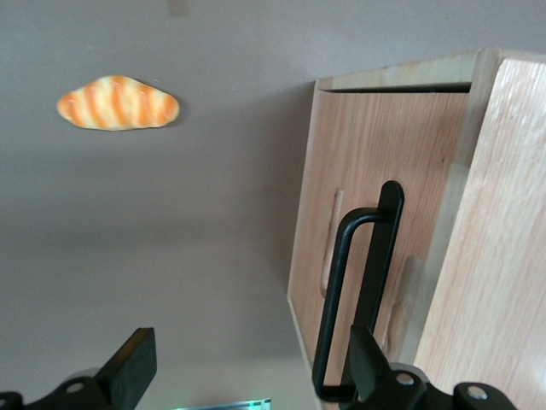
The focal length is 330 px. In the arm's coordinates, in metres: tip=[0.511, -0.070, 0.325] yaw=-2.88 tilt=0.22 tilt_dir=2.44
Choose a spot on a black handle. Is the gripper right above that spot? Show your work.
Black handle: pixel (386, 215)
Going straight down, the gripper lands at: (235, 169)
Gap right in the picture ≈ 0.096 m
Gap up in the picture ≈ 0.025 m, ignoring height (the point only appears below the landing spot because of the viewpoint)
Picture right, in the arm's axes = (cos(yaw), sin(yaw)) = (cos(-2.88), sin(-2.88)) = (-0.966, -0.259)
Picture up, in the arm's axes = (-sin(yaw), cos(yaw)) = (0.259, -0.966)
Move = gap right × picture right + gap up × picture up = 0.096 × (-0.966, -0.259) + 0.025 × (0.259, -0.966) = (-0.086, -0.049) m
Target = tip + move = (0.511, -0.070) + (-0.086, -0.049) = (0.425, -0.119) m
Distance to move = √((-0.086)² + (-0.049)²) = 0.099 m
Lined up (within 0.02 m)? 0.099 ≥ 0.02, so no
